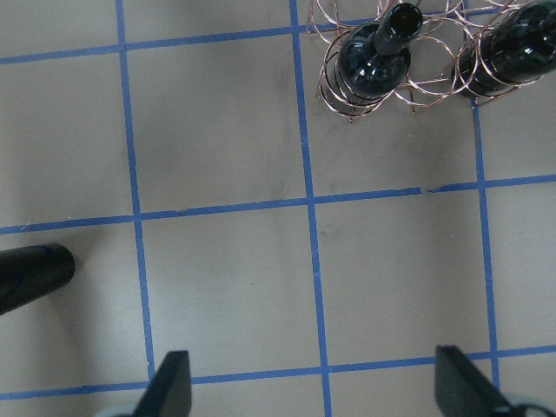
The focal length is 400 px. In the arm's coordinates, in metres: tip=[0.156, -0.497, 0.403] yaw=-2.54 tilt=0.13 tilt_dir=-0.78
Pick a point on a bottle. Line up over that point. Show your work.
Bottle: pixel (518, 49)
Going straight down, the gripper lands at: (297, 259)
Gap right in the image ≈ 0.221 m
Gap up in the image ≈ 0.221 m
Image right, in the arm's axes = (cos(yaw), sin(yaw)) = (cos(-2.54), sin(-2.54)) = (-0.824, -0.566)
Image up, in the arm's axes = (-sin(yaw), cos(yaw)) = (0.566, -0.824)
Move = gap right × image right + gap up × image up = 0.221 × (-0.824, -0.566) + 0.221 × (0.566, -0.824) = (-0.057, -0.307) m
Goal = tip + move = (0.156, -0.497) + (-0.057, -0.307) = (0.099, -0.804) m
Distance to move = √((-0.057)² + (-0.307)²) = 0.312 m
Already lined up (within 0.02 m)? 0.312 ≥ 0.02, so no
